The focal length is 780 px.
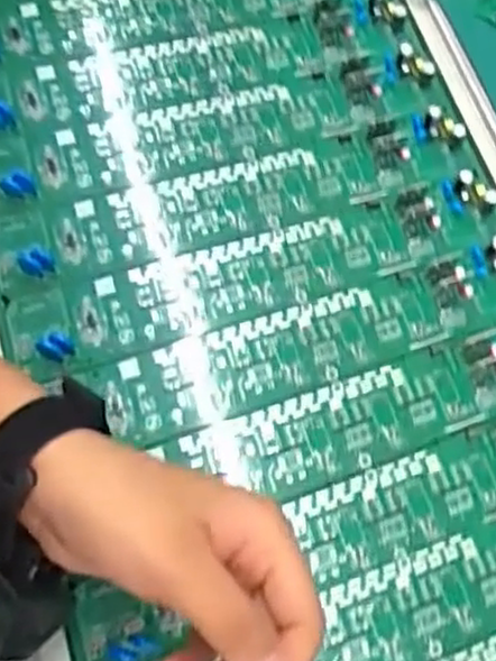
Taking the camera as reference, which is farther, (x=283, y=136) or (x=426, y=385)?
(x=283, y=136)

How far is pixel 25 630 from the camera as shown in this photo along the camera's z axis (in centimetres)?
33.7

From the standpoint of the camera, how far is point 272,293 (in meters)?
0.438

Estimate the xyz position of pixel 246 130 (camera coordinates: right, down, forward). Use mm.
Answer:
(-1, -122, 473)

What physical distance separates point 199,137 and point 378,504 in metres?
0.233

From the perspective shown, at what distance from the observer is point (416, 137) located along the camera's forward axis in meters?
0.464

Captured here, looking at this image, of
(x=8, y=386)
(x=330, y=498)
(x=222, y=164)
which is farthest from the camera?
(x=222, y=164)

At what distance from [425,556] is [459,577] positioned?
0.063 feet

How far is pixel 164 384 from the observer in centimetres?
42.1

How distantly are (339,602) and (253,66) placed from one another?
31.6 cm

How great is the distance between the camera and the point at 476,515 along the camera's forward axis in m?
0.401

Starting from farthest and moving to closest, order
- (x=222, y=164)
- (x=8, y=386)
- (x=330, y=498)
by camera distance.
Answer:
1. (x=222, y=164)
2. (x=330, y=498)
3. (x=8, y=386)

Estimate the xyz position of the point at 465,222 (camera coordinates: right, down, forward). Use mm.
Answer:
(129, -64, 449)

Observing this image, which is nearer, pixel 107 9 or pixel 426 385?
pixel 426 385

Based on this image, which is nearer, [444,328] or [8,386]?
[8,386]

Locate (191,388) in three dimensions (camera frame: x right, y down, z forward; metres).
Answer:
(-0.027, 0.028, 0.420)

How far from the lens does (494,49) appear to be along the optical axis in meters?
0.495

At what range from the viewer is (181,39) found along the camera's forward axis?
488 mm

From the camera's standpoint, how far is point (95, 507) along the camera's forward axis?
292mm

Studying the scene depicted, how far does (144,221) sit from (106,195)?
0.027m

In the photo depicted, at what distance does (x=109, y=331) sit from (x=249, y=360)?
7.4 cm

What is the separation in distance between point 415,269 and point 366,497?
128 millimetres

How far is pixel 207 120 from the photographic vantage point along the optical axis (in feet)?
1.545
